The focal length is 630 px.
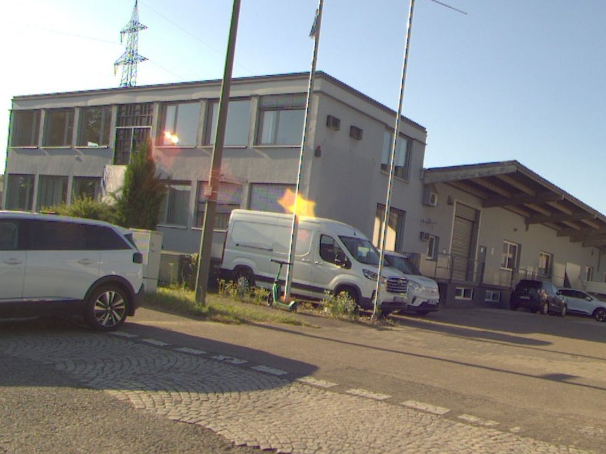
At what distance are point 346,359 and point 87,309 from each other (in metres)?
3.94

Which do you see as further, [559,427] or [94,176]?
[94,176]

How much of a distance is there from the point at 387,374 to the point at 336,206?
1558 centimetres

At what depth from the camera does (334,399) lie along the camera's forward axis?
7.00 metres

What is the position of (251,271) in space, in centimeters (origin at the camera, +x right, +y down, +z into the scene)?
(-149, 130, 1923)

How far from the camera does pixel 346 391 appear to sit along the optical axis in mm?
7331

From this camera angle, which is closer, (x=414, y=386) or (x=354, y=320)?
(x=414, y=386)

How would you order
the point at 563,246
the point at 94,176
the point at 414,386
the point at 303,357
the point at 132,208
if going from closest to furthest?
the point at 414,386
the point at 303,357
the point at 132,208
the point at 94,176
the point at 563,246

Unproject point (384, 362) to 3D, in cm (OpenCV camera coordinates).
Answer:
(123, 196, 937)

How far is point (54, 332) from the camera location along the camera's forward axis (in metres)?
10.1

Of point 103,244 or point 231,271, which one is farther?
point 231,271

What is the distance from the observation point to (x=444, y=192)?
3067 cm

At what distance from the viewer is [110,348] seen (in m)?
8.99

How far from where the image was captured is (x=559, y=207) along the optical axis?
3560cm

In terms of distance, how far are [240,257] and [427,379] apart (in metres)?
11.4

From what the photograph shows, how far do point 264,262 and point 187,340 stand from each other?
8653mm

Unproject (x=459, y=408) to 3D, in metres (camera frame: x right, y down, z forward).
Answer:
(1.76, 1.96, 6.86)

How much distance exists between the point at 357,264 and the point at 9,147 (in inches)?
995

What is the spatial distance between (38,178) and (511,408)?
3086 centimetres

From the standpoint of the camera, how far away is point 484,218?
34650 millimetres

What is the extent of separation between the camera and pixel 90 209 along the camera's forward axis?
978 inches

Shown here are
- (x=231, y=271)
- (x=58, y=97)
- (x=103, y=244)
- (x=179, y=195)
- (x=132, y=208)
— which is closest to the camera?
(x=103, y=244)

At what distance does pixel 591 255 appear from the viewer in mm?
53383
